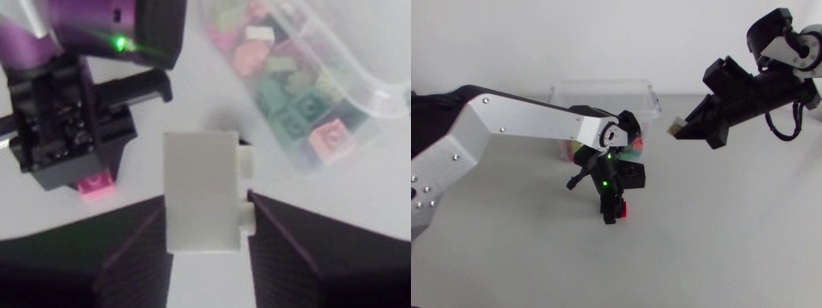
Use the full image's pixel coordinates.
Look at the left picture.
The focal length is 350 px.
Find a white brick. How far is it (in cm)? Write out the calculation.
Location: (203, 189)
Endpoints: (207, 132), (210, 252)
Size in pixels = √((210 - 207)² + (252 - 132)²) = 120 px
Real size ≈ 3.6 cm
Depth = focal length × real size / size in pixels = 350 × 3.6 / 120 = 10.5 cm
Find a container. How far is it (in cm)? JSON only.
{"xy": [384, 22], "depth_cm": 34.2}
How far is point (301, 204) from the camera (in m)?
0.32
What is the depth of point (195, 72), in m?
0.40
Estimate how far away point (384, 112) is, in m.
0.18
